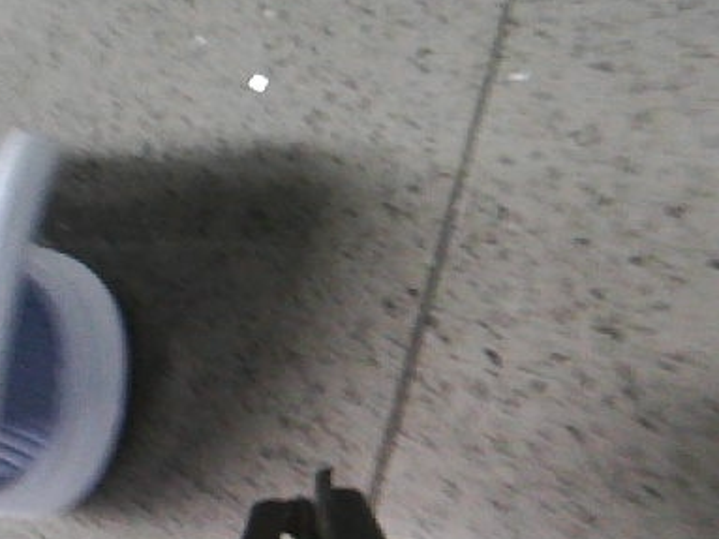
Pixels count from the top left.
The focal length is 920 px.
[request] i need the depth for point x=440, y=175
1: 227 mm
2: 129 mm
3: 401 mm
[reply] 1
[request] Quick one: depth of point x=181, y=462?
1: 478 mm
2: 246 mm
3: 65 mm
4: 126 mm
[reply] 2
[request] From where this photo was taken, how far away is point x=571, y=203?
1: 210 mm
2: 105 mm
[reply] 1
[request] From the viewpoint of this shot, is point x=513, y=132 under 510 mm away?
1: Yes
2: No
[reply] 1
